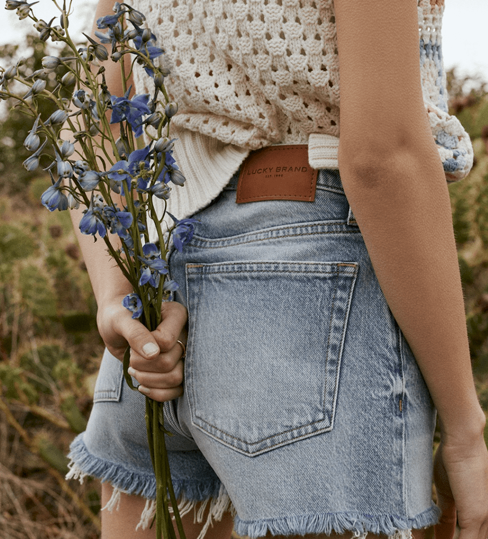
Prompt: Ignore everything else; how wide is the back pocket at (266, 349) in metres?
Response: 0.155m

Prompt: How far does the back pocket at (266, 349) lie from the point of view of this shot in metres?
Response: 0.695m

